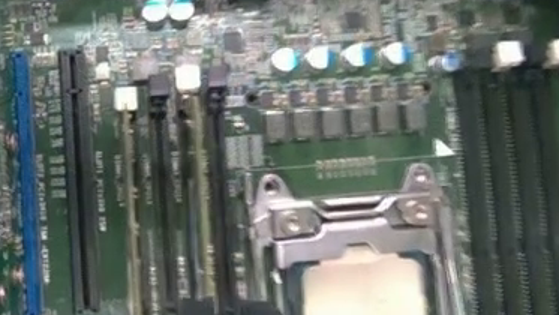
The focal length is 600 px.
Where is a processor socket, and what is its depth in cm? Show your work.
Pixel: (352, 287)
Endpoints: (269, 289), (457, 275)
Size in pixels = sqrt((457 - 269)**2 + (289 - 275)**2) = 189 px
Actual size ~ 6.9 cm
Depth = focal length * actual size / size in pixels = 600 * 6.9 / 189 = 21.9 cm
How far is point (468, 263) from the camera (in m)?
0.218
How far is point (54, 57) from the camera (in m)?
0.214
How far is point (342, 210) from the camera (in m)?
0.213
